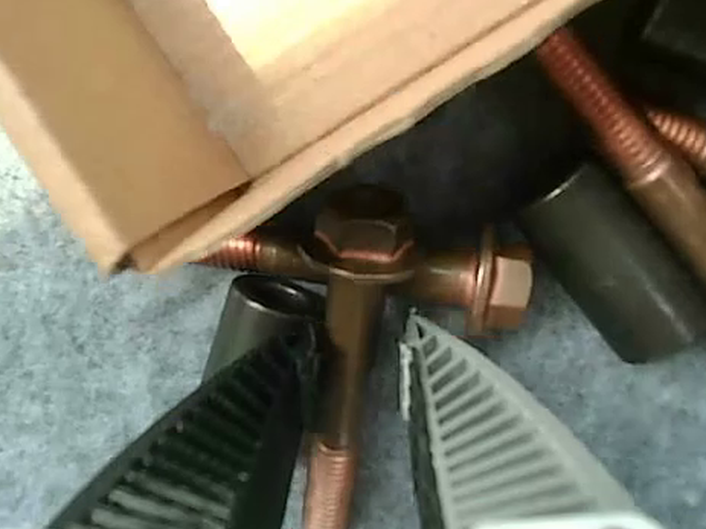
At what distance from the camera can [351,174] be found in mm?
137

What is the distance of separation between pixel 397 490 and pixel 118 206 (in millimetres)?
91

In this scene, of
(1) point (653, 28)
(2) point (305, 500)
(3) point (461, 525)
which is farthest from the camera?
(2) point (305, 500)

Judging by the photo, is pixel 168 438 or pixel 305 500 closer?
pixel 168 438

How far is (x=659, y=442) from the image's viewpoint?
142 millimetres

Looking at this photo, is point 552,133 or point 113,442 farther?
point 113,442

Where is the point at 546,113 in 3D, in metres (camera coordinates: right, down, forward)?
(0.037, -0.029, 0.131)

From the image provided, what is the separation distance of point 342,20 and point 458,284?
0.178 feet

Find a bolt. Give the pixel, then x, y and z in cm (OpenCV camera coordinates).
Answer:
(351,406), at (0.0, 2.6, 12.9)

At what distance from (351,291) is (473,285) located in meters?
0.02

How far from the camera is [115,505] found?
86 mm

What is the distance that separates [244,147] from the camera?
13.4cm

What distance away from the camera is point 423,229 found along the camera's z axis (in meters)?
0.14

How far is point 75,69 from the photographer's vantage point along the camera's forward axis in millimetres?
98

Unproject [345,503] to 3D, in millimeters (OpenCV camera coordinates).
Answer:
(-2, 48, 141)

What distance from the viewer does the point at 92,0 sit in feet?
0.38

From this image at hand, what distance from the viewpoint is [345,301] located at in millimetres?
120
